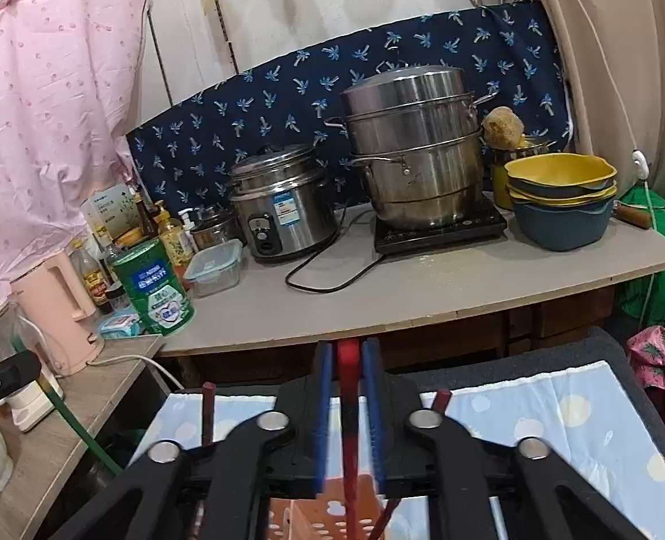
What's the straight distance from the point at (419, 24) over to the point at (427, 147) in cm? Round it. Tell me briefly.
distance from the point at (419, 24) to the point at (427, 147) is roughly 50 cm

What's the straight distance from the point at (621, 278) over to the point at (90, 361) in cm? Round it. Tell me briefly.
distance from the point at (621, 278) to the point at (90, 361) is roughly 104 cm

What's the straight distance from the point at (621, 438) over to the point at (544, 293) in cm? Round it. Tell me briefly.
distance from the point at (621, 438) to the point at (544, 293) is roughly 28 cm

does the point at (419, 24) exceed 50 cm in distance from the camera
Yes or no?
Yes

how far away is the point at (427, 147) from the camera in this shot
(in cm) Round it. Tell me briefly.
The range from the camera to the point at (427, 147) is 62 cm.

